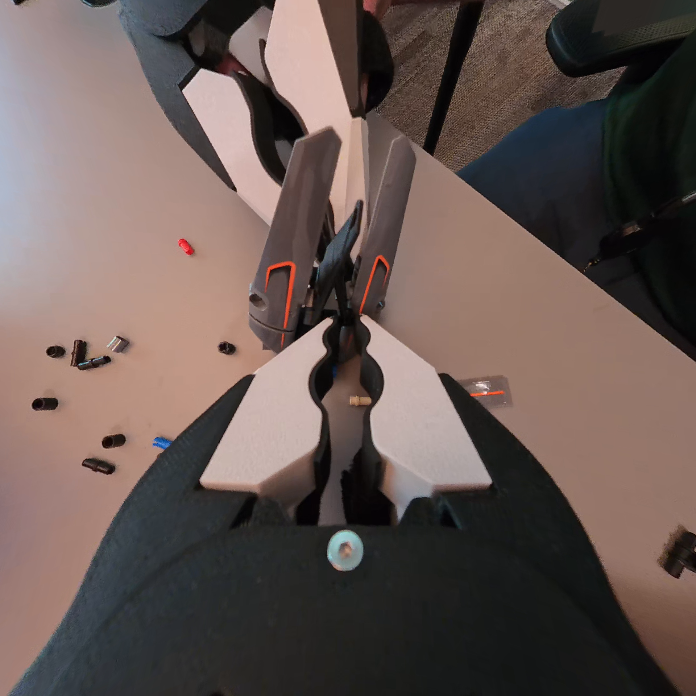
Input: Can you tell how far the spot at (672, 530) is from the camera, in cm? Roughly is fine. Return JSON.
Output: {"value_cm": 15}
Input: Is the spot at (493, 506) farther from the camera than the spot at (242, 276), or is it the other way around? Return JSON.
Output: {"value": "spot at (242, 276)"}
Input: What depth would a depth sensor at the camera report for the spot at (101, 170), in cm? Roughly is fine. Return JSON.
Output: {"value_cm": 20}
Input: Which is more close to camera, the spot at (323, 21) or the spot at (695, 615)? Return JSON.
Output: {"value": "spot at (323, 21)"}
Input: Is the separation between the spot at (483, 403) and the camera under 40 cm? Return JSON.
Output: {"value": true}
